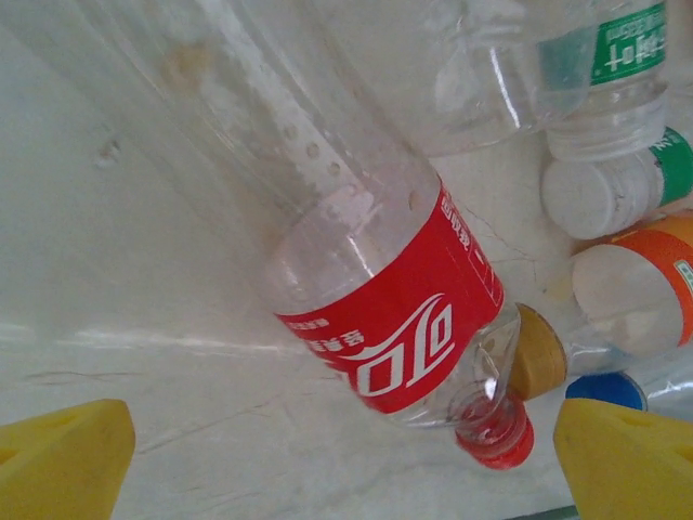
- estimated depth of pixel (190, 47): 12.5 cm
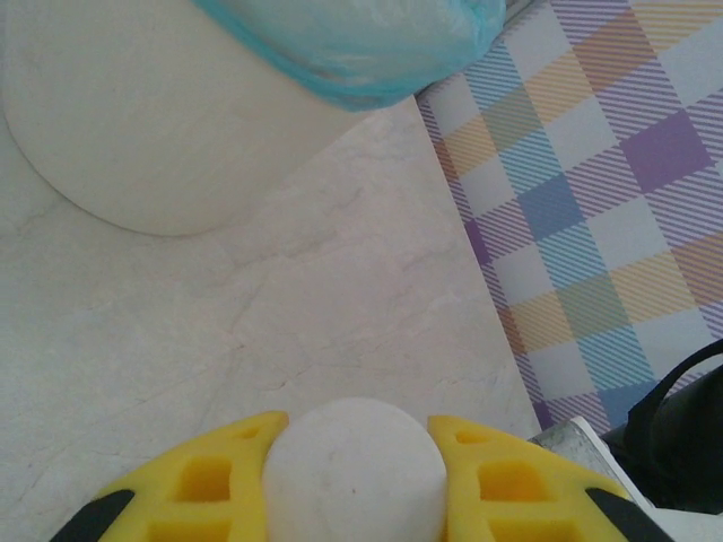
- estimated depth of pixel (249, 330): 41.5 cm
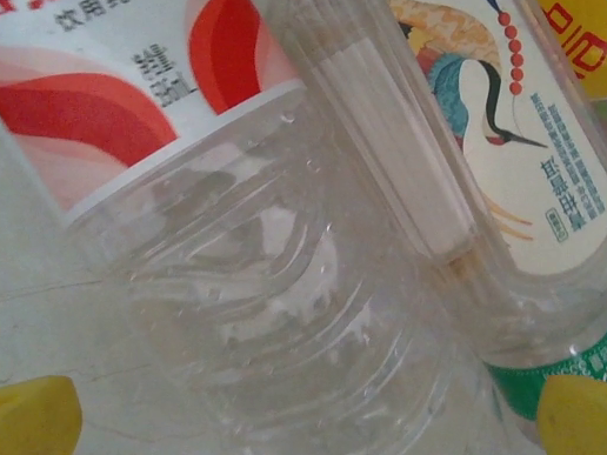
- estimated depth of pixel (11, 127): 8.0 cm
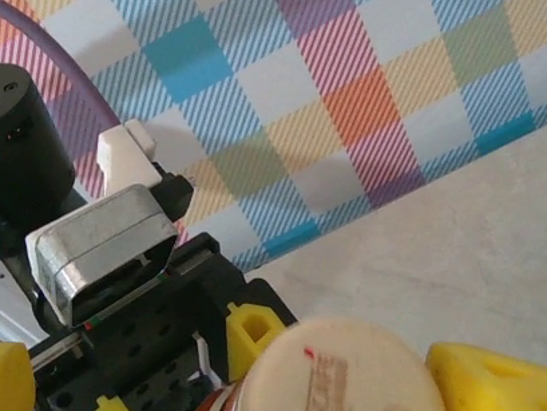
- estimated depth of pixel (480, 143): 80.1 cm
